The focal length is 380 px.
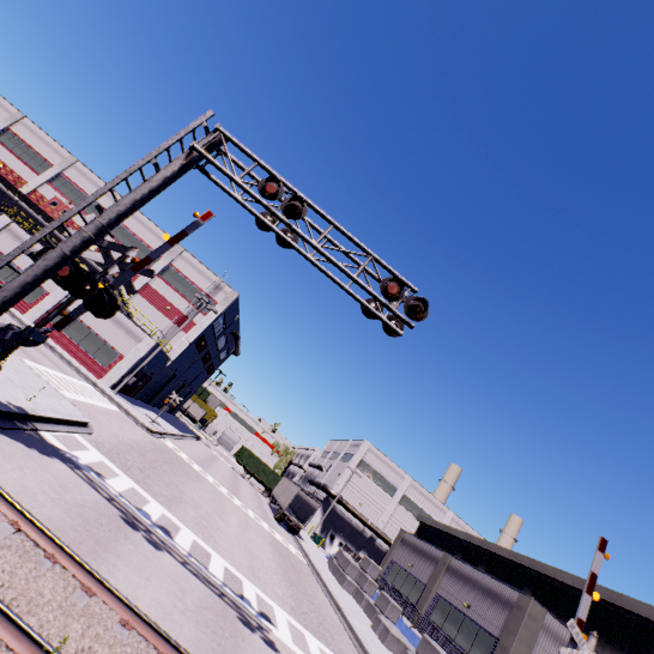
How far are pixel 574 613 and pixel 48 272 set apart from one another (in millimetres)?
35418

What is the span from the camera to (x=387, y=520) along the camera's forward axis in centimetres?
5519

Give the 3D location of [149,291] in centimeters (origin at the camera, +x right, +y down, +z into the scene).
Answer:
(-1908, -385, 4107)

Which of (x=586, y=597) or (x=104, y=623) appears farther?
(x=586, y=597)

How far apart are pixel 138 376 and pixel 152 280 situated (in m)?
11.6

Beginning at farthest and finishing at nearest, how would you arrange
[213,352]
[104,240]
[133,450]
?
[213,352] > [133,450] > [104,240]

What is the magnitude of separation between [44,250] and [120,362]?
23.6 metres

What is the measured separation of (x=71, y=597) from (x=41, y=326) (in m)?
6.66

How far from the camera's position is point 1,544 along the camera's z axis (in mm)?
5679

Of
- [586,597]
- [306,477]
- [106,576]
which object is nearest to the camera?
[106,576]

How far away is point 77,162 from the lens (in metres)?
43.3

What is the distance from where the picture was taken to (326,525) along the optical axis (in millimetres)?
53463

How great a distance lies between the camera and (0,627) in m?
4.33

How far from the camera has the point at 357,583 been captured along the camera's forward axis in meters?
30.1

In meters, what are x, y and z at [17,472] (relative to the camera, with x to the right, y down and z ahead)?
(-6.67, 3.12, 8.34)

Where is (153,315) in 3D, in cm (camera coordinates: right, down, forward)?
(-1827, -126, 4047)

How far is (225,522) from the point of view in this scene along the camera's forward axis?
2005 centimetres

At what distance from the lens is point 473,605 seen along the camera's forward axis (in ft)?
75.0

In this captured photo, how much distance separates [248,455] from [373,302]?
5391 cm

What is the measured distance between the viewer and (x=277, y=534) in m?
30.9

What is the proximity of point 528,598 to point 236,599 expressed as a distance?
54.2 feet

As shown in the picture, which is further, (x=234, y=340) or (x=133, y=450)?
(x=234, y=340)

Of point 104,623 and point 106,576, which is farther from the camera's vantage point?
point 106,576
